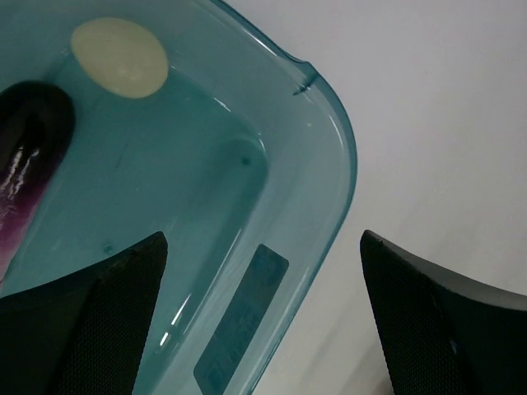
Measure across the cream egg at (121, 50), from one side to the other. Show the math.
Actual size ≈ 4.8 cm
Opposite edges: (101, 85), (138, 24)
Apparent size = sqrt((138 - 101)^2 + (85 - 24)^2) = 71 px
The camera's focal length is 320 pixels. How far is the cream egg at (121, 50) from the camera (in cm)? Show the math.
Distance from the camera = focal length * actual size / apparent size = 320 * 4.8 / 71 = 21.6 cm
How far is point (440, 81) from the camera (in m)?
0.365
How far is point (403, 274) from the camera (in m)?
0.104
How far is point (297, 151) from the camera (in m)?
0.309
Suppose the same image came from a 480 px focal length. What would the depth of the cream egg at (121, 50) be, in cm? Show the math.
Distance from the camera = focal length * actual size / apparent size = 480 * 4.8 / 71 = 32.5 cm
